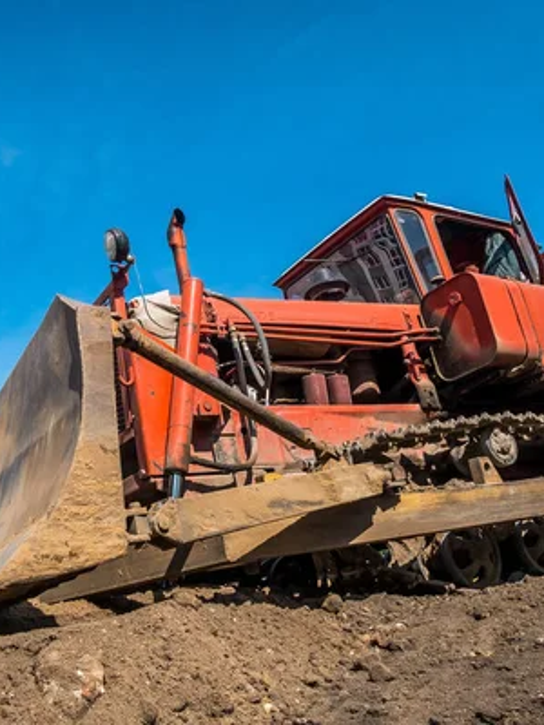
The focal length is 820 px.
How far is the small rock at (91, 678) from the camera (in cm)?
288.4
